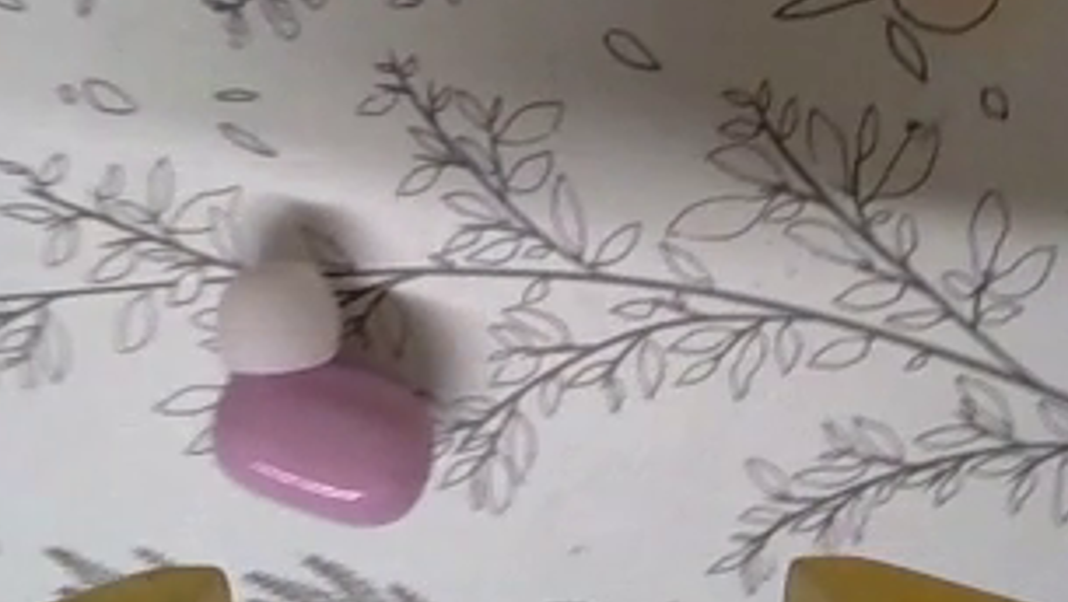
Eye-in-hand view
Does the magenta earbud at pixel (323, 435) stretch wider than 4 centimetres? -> No
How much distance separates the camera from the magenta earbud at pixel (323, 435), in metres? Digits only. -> 0.125
